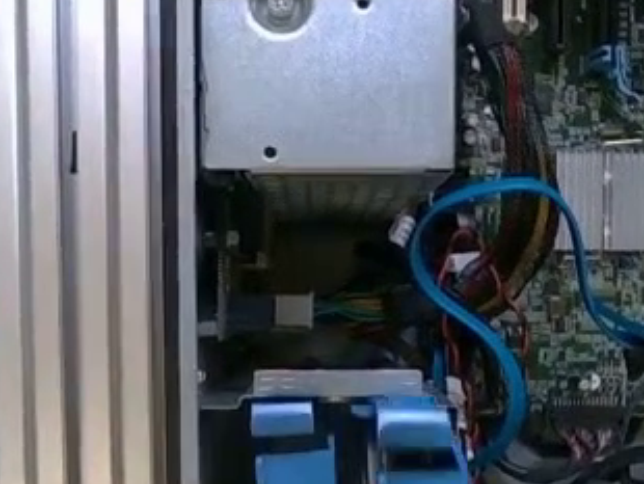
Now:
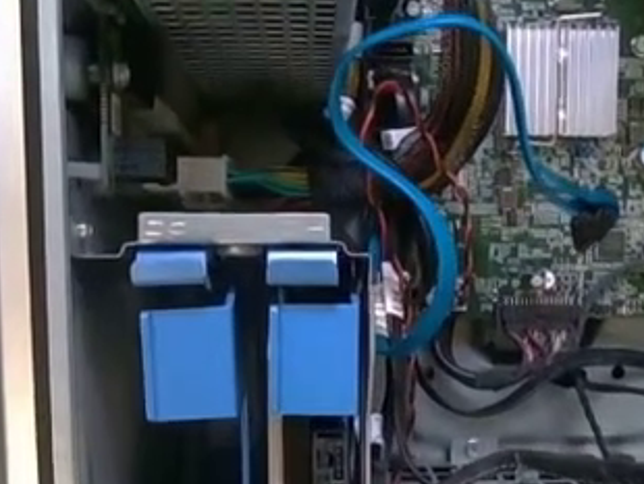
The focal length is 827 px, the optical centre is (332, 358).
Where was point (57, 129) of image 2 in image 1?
[192, 310]
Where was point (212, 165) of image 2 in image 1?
[301, 301]
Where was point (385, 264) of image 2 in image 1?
[450, 380]
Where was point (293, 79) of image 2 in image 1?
[367, 213]
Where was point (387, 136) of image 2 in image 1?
[450, 260]
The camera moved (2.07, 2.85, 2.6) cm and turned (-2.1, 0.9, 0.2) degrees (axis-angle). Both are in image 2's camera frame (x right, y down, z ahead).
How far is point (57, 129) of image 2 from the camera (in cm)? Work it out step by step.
In image 1: (192, 310)
Lens distortion: small
Without the rotation = (192, 310) rotated by (2.1, -0.9, -0.2) degrees = (178, 280)
Disparity in y = 280 - 129 = 151 px
Pixels from centre = 280 - 358 = -78 px
Depth = (focal length × move down - pixels from centre × move ahead) / disparity = (827 × 2.85 - (-78) × 2.6) / 151 = (2356.95 - (-202.8)) / 151 = 2559.75 / 151 = 17.0 cm
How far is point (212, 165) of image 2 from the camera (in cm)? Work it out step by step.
In image 1: (301, 301)
Lens distortion: small
Without the rotation = (301, 301) rotated by (2.1, -0.9, -0.2) degrees = (288, 271)
Disparity in y = 271 - 165 = 106 px
Pixels from centre = 271 - 358 = -87 px
Depth = (focal length × move down - pixels from centre × move ahead) / disparity = (827 × 2.85 - (-87) × 2.6) / 106 = (2356.95 - (-226.2)) / 106 = 2583.15 / 106 = 24.4 cm
